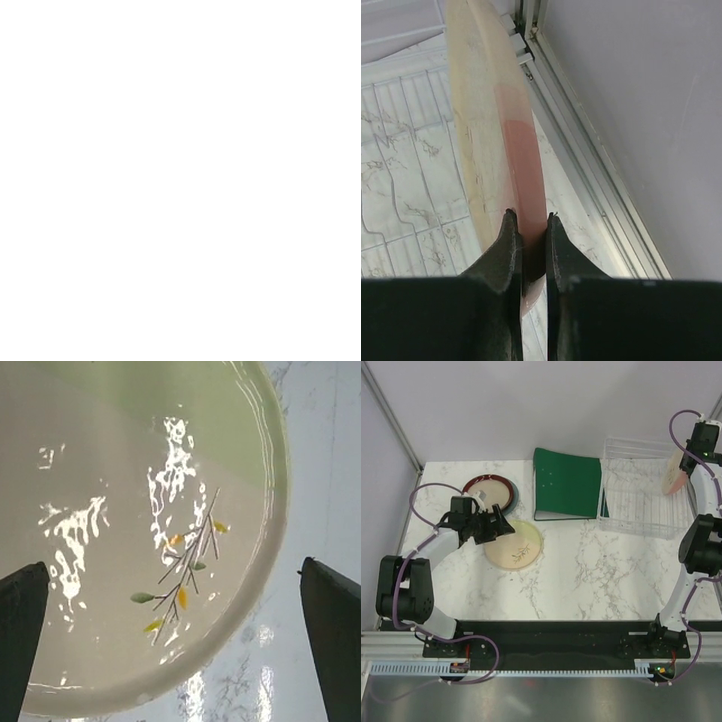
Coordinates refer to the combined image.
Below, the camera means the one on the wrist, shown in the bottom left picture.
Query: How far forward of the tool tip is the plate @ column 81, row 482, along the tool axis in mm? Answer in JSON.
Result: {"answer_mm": 63}
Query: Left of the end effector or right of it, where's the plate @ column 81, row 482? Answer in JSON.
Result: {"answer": "left"}
